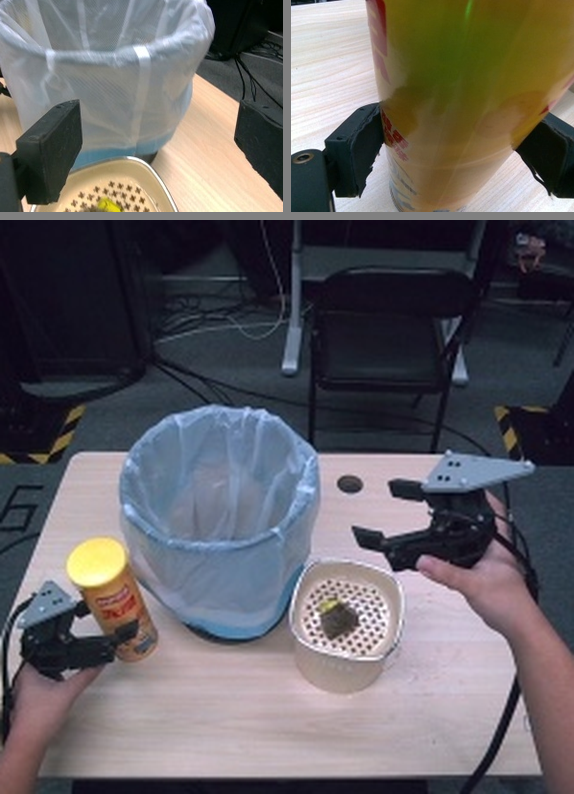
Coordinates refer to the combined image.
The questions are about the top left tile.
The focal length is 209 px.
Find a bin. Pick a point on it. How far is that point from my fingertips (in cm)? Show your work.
Where the fingertips would meet: pixel (156, 112), depth ≈ 11.2 cm
Bin: pixel (105, 63), depth ≈ 16.3 cm
Ahead = object depth − fingertip depth = 16.3 − 11.2 = 5.1 cm
Right of the fingertips ≈ -3.6 cm
Down from the fingertips ≈ -3.4 cm
Distance = √(ahead² + right² + down²) = √(5.1² + (-3.6)² + (-3.4)²) = 7.1 cm
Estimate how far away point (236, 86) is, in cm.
161.4
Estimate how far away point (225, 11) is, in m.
1.609
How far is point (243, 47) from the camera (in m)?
1.871
